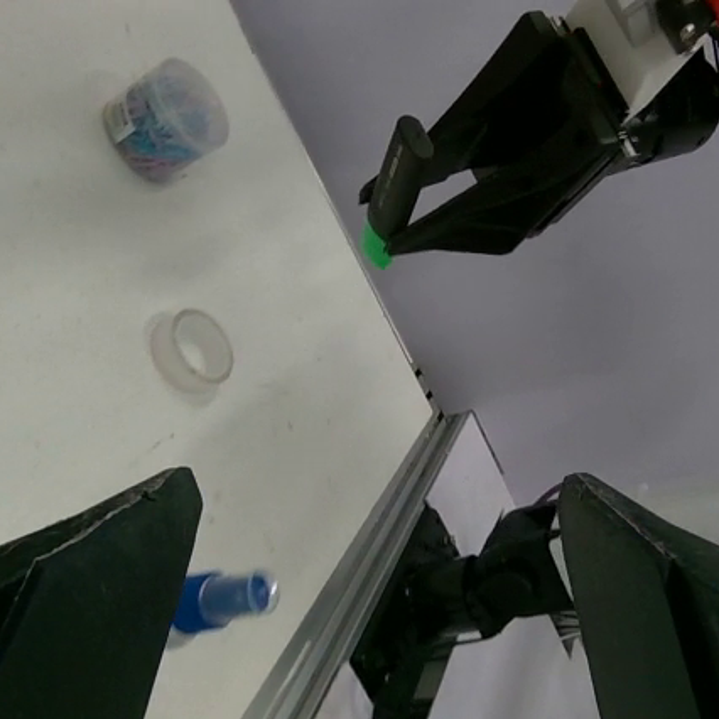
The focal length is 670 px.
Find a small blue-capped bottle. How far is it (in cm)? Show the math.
Pixel: (215, 598)
Endpoints: (218, 571), (228, 624)
Span in the image = √((228 − 218)² + (624 − 571)²) = 54 px
Actual span ≈ 2.0 cm
Distance from the camera = focal length × actual span / span in the image = 670 × 2.0 / 54 = 24.8 cm
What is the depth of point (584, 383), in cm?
74.1
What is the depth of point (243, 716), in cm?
38.4
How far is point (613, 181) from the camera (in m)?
0.64
